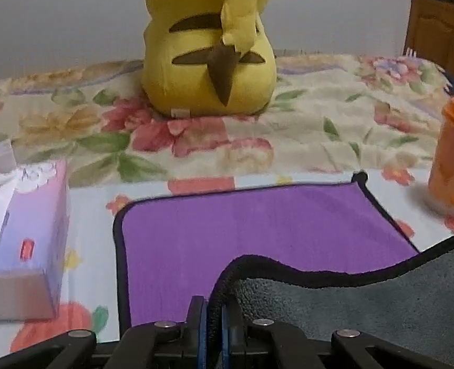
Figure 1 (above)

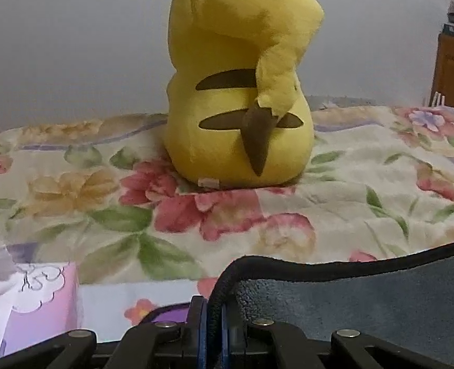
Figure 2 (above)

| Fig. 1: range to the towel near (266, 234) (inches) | 14.6 |
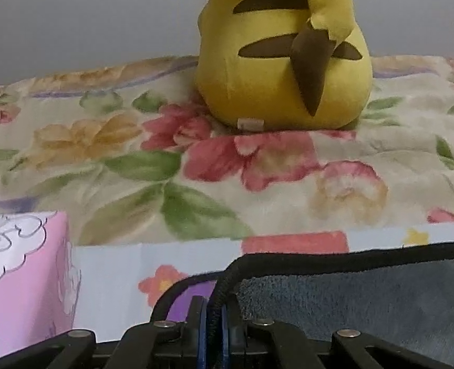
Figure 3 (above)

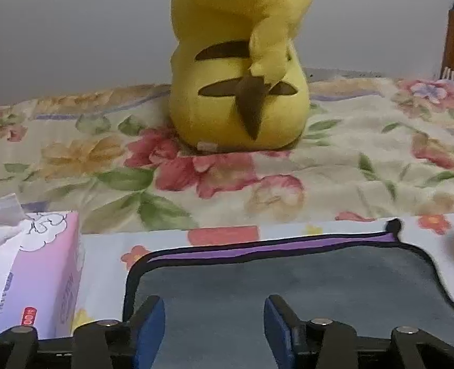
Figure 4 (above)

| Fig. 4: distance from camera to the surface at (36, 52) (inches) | 55.2 |
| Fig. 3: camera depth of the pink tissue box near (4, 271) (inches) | 6.2 |
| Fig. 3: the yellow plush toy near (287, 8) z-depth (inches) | 16.3 |
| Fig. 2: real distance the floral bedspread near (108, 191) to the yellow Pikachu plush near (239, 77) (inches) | 10.0 |
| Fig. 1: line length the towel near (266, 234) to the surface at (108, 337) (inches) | 7.0 |
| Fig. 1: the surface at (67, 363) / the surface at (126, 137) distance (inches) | 20.2 |
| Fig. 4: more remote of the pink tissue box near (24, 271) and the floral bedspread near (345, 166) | floral bedspread |
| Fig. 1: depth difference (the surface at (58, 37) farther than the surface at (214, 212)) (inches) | 40.0 |
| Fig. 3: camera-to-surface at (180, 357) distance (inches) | 3.5 |
